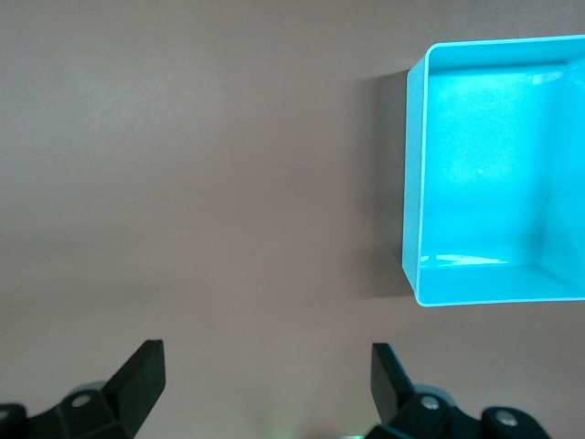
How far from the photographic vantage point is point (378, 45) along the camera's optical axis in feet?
1.377

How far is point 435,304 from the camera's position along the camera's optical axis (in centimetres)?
40.8

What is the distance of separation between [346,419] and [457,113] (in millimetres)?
487

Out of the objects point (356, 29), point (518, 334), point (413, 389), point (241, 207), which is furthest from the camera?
point (518, 334)

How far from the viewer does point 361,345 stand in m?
0.529

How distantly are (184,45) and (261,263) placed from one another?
0.964 feet

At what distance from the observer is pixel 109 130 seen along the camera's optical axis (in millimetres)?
449

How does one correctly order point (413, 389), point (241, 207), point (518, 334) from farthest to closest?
point (518, 334)
point (241, 207)
point (413, 389)

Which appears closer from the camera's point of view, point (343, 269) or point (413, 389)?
point (413, 389)

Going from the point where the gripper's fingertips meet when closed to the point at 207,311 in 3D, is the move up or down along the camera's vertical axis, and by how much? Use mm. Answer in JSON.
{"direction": "down", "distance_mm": 73}

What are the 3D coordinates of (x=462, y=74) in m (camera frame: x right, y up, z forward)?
(0.205, 0.178, 0.427)

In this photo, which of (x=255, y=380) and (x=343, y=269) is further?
(x=255, y=380)

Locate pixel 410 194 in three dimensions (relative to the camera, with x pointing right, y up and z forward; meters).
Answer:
(0.142, 0.032, 0.431)

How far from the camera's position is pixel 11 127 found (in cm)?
44.9

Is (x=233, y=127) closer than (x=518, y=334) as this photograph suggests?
Yes

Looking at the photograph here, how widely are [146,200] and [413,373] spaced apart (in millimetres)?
468

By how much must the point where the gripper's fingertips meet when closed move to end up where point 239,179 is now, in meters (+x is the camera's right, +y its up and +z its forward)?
(-0.062, 0.114, 0.300)

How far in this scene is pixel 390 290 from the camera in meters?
0.505

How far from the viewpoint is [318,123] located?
443 millimetres

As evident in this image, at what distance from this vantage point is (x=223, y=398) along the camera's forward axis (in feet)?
1.833

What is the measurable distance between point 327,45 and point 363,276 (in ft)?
0.998

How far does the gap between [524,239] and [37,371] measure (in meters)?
0.750

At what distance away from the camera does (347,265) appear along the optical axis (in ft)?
1.624

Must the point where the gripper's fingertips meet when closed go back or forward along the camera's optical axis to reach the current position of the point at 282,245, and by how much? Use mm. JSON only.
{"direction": "forward", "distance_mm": 324}

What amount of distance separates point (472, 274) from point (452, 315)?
0.078 metres

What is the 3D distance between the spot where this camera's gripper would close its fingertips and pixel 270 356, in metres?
0.401

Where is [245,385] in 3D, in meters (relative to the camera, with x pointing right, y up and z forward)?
(-0.077, -0.258, 0.552)
